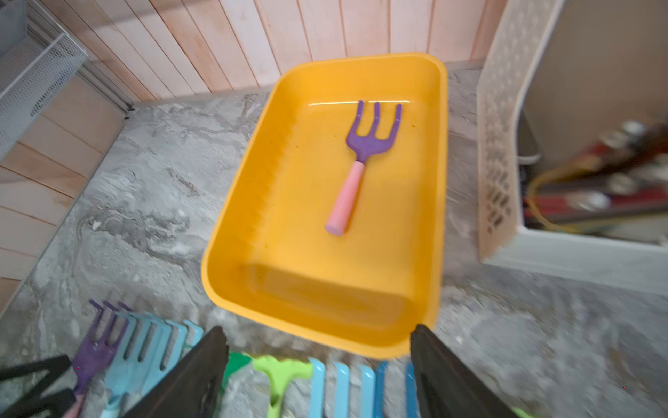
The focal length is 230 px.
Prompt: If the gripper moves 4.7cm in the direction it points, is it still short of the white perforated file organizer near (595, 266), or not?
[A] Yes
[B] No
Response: A

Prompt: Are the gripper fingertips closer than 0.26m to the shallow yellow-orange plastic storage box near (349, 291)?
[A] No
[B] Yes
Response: B

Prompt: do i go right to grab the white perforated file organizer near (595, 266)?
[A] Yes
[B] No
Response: A

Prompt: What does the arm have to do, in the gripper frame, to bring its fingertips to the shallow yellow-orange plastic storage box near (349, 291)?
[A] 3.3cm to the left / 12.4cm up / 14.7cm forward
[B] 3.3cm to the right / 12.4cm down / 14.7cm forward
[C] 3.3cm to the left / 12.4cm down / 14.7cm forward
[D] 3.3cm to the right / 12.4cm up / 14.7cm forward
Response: B

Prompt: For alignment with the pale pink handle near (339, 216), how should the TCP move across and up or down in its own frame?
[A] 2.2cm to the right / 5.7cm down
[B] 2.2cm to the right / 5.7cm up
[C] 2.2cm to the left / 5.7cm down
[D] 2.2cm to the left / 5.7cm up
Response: A

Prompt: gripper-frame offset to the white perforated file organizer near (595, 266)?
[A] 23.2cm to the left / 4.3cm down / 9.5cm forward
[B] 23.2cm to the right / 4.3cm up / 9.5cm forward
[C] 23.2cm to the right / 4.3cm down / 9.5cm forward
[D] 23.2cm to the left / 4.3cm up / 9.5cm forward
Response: C

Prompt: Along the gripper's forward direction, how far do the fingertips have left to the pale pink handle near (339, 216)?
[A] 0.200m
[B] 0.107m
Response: A

